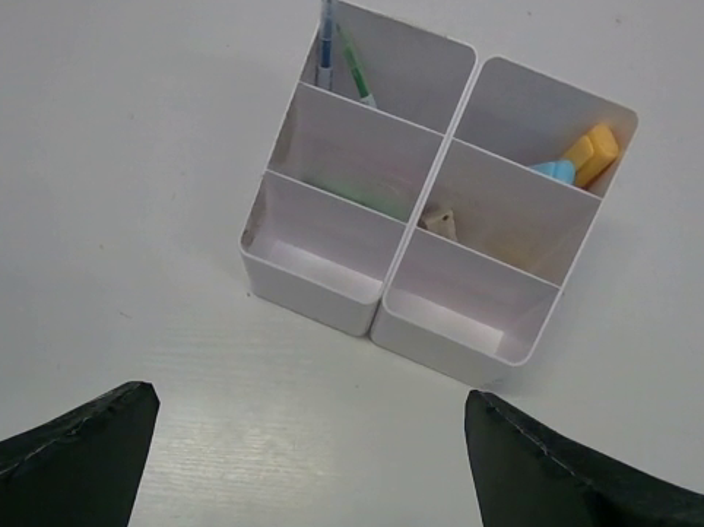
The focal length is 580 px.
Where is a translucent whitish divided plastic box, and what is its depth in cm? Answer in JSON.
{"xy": [335, 245], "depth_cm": 39.6}
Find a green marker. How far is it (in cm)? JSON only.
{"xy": [367, 97], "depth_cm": 36.3}
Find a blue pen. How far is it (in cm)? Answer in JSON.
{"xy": [327, 0], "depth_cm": 31.4}
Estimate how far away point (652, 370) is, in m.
0.41
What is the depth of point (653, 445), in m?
0.40
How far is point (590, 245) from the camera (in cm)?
44.1
